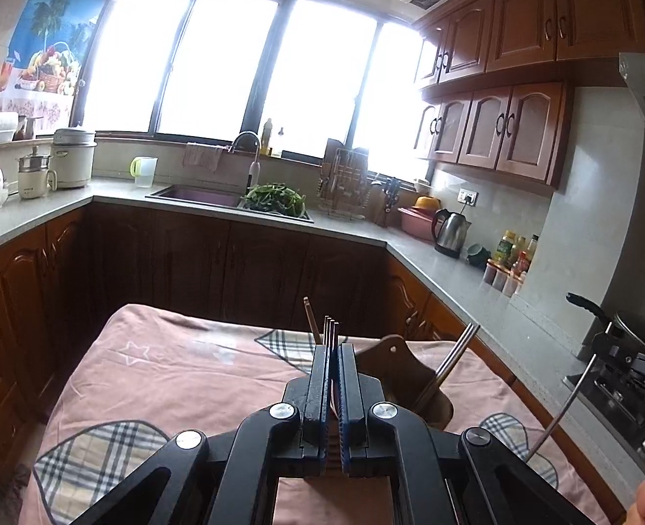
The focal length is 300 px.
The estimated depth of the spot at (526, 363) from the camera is 56 centimeters.
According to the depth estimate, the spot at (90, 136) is 110 centimeters from the camera.
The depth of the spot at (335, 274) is 141 centimeters.
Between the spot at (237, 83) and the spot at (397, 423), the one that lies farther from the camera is the spot at (237, 83).
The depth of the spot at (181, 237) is 122 centimeters.
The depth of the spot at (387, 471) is 6 centimeters.
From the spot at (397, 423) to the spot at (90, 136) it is 172 centimeters.
